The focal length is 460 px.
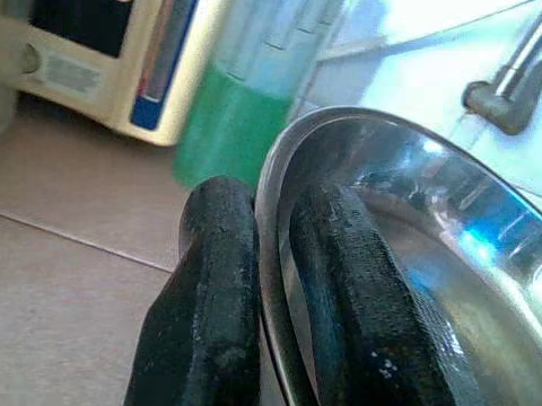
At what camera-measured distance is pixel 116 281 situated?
21.1 centimetres

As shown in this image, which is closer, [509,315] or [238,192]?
[238,192]

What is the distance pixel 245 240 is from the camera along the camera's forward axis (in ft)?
0.25

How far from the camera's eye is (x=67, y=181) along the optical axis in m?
0.25

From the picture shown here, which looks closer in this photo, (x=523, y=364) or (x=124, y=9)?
(x=523, y=364)

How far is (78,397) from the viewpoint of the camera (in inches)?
6.26

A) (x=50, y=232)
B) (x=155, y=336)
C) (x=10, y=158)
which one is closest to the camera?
(x=155, y=336)

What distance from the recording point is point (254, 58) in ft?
0.84

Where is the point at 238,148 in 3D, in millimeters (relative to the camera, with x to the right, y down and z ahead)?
(-21, -34, 285)

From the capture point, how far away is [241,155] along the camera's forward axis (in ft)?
0.94

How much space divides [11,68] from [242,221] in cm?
22.5

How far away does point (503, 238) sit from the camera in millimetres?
200

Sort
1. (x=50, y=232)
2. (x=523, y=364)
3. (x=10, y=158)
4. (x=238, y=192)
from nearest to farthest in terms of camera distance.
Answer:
(x=238, y=192) → (x=523, y=364) → (x=50, y=232) → (x=10, y=158)

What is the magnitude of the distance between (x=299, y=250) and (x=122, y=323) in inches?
5.24

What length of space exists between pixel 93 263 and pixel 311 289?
0.540ft

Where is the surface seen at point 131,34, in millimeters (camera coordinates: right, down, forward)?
(-80, -97, 251)

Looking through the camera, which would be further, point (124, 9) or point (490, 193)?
point (124, 9)

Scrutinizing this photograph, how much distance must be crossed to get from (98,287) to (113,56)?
136 millimetres

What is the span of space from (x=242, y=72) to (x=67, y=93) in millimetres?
108

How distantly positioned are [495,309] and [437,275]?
1.02 inches

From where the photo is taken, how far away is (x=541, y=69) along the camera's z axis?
39.3 cm

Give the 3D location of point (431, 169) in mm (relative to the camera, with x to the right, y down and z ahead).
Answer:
(67, -14, 191)

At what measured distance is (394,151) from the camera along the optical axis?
0.596 ft
